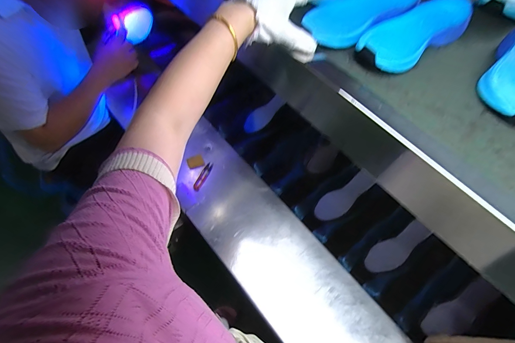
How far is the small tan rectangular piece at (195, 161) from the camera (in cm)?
84.3
